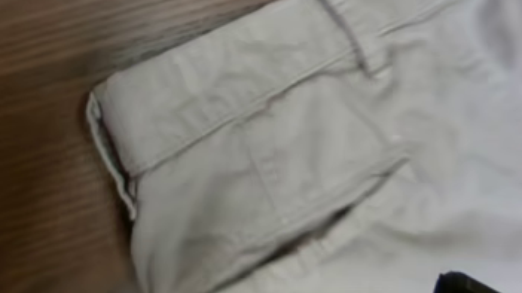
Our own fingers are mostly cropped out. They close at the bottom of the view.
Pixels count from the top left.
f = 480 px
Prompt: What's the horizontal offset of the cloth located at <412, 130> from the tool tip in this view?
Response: Close to 10.9 cm right.

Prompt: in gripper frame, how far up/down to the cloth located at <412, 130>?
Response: Go 4.3 cm down.

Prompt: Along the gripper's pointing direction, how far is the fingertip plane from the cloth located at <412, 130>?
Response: 15.2 cm.

